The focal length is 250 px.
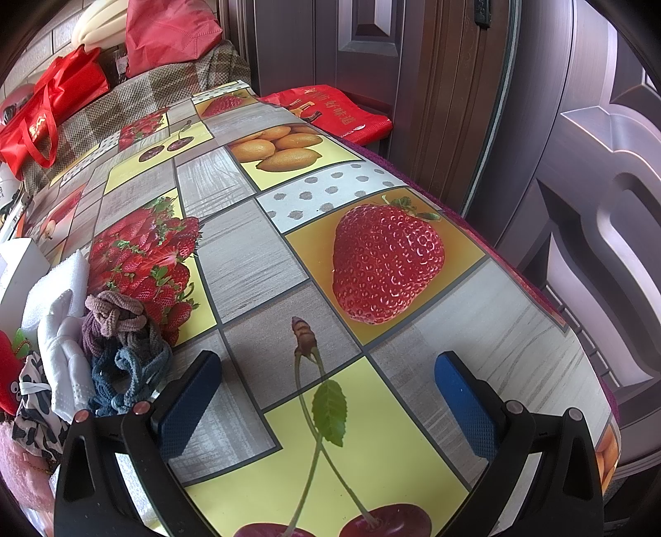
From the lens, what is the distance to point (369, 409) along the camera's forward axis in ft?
0.321

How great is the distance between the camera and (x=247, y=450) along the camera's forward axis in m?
0.088

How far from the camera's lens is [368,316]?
0.121 metres

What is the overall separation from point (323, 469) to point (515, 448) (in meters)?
0.074

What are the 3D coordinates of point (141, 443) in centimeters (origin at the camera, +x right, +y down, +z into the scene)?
(-5.3, 4.6, 4.6)

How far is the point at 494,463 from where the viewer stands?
42 mm

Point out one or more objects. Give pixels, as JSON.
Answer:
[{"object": "red plush", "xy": [8, 364]}, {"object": "white cloth", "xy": [62, 326]}, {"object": "dark door", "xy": [413, 62]}]

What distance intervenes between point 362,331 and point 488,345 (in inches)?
2.61

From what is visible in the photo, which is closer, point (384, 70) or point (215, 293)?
point (215, 293)

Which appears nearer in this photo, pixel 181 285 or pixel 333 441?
pixel 333 441

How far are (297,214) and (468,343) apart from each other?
126 millimetres

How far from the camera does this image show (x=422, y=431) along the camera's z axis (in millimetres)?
90

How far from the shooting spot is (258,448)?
89 mm

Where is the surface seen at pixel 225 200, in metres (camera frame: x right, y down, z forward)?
(-0.077, -0.060, 0.175)

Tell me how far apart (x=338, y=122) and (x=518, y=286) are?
0.511 metres

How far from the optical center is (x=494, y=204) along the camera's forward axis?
353 millimetres

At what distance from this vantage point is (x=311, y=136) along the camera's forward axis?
0.760 ft

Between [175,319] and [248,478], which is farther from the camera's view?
[175,319]
